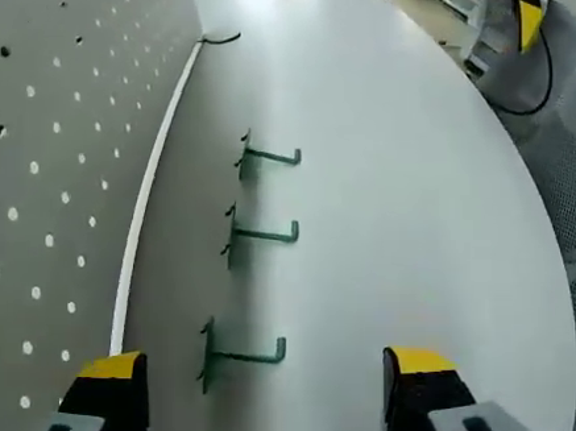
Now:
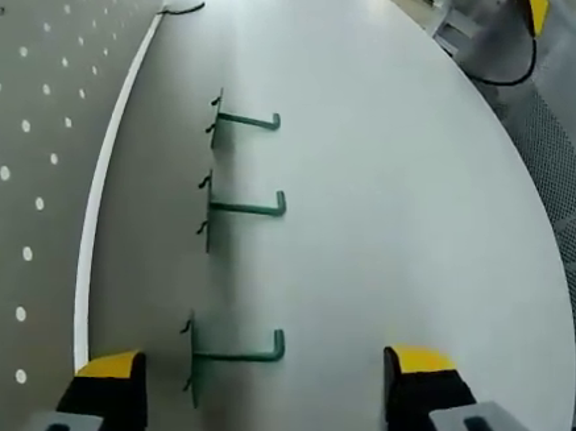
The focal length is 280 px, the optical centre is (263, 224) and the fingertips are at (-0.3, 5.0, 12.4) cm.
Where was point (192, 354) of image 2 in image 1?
[207, 351]
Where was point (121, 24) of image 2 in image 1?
[162, 58]
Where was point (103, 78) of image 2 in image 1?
[146, 112]
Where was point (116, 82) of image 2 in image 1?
[157, 114]
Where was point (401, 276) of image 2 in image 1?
[401, 297]
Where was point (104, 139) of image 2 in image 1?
[146, 168]
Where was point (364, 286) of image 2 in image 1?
[364, 304]
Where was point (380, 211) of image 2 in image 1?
[385, 240]
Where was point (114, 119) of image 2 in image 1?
[154, 151]
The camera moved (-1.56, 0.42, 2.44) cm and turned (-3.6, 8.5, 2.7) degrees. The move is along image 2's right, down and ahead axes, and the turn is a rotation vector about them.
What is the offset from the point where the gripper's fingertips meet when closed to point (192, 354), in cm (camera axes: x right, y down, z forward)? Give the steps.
Same point in image 1: (207, 351)
Lens distortion: too large to triangulate
Estimated depth ~ 11.9 cm
Right of the camera ~ -3.3 cm
Down from the camera ~ 6.1 cm
From the fingertips = (right, down, depth) - fingertips = (-3.3, 6.1, 11.9) - (-0.3, 5.0, 12.4) = (-3.0, 1.1, -0.5) cm
Between the fingers? maybe
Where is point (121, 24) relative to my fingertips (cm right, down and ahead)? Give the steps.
Same point in image 1: (162, 58)
Lens distortion: too large to triangulate
Estimated depth ~ 17.0 cm
Right of the camera ~ -12.1 cm
Down from the camera ~ -17.1 cm
From the fingertips = (right, down, depth) - fingertips = (-12.1, -17.1, 17.0) - (-0.3, 5.0, 12.4) = (-11.8, -22.1, 4.6) cm
Between the fingers? no
